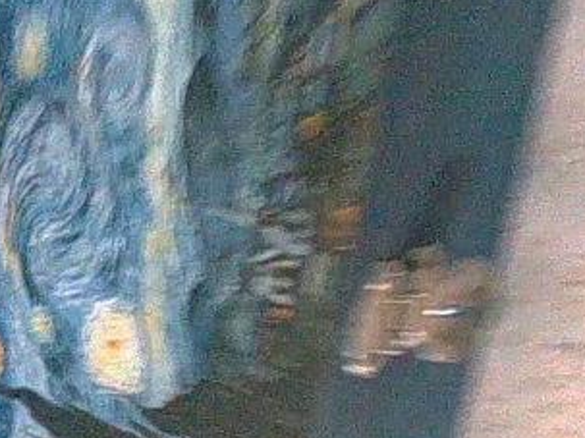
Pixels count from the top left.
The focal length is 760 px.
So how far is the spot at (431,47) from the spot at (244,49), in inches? 1.4in.
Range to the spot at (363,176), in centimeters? 12.9cm.
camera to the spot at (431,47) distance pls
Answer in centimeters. 13.4cm.
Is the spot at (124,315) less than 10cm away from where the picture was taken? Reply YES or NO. NO.
